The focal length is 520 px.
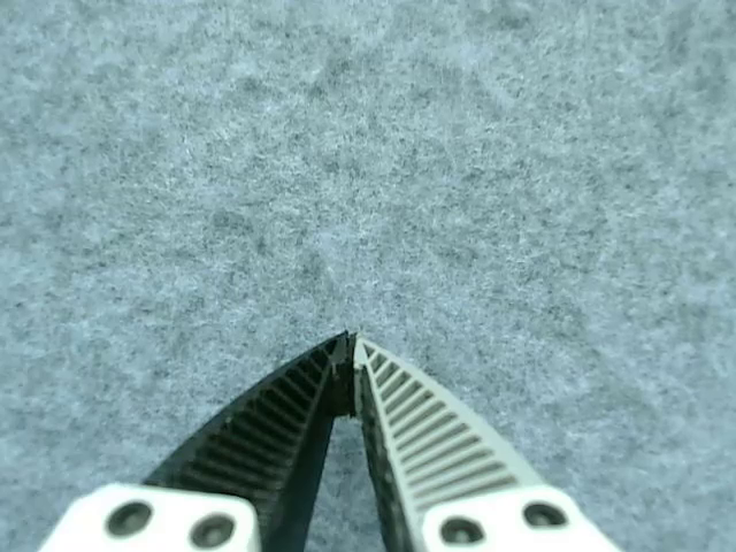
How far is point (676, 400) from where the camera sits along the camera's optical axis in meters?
0.137

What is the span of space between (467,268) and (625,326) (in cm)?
4.4

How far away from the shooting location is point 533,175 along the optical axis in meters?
0.139

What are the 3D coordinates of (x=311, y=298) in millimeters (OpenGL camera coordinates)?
(-15, -6, -135)

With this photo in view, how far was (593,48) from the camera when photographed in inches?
5.57

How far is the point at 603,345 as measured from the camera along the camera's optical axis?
13.7cm

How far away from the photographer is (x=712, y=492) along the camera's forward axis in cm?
13.6

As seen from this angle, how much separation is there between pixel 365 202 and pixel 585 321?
6.6cm

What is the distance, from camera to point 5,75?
135mm

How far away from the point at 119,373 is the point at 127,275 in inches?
0.98

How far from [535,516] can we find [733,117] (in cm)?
12.9

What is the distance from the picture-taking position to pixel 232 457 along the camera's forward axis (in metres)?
0.085

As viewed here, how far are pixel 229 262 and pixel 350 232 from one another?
32mm

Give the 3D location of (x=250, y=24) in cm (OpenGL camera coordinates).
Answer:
(-3.1, 6.7, -13.8)

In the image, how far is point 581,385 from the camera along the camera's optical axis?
136 mm

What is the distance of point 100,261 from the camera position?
0.133m

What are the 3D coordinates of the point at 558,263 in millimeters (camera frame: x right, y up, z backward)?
(50, 3, -138)

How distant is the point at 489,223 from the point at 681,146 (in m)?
0.057
